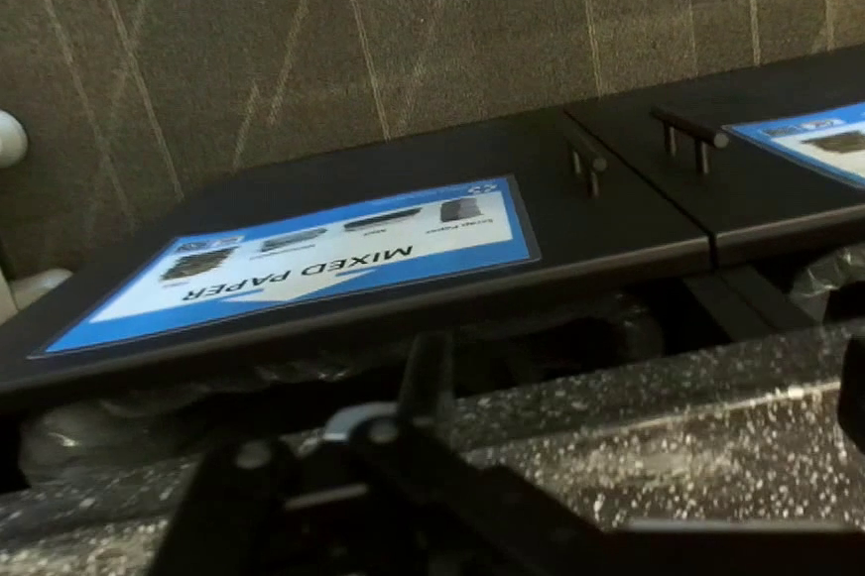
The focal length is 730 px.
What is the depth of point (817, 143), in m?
0.527
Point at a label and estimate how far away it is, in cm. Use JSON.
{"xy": [382, 243], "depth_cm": 49.4}
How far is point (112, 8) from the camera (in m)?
0.930
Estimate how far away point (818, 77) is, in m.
0.785
